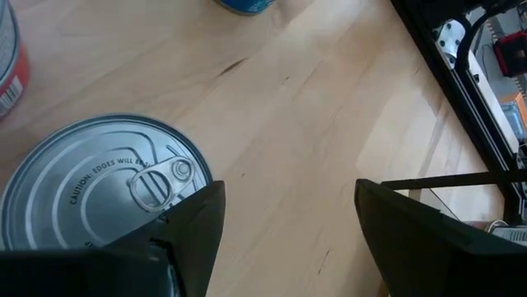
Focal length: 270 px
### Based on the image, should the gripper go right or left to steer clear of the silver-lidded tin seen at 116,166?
right

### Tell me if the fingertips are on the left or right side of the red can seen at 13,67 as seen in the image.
right

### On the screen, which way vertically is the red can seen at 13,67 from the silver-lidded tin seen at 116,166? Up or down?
up

